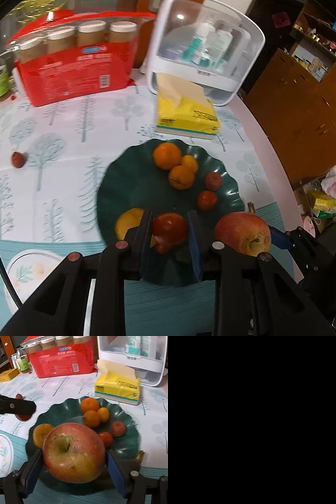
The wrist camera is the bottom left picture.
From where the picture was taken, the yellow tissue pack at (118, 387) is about 289 millimeters away.
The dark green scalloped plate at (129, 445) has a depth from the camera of 206 millimeters.
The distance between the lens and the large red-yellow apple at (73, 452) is 89 millimeters.
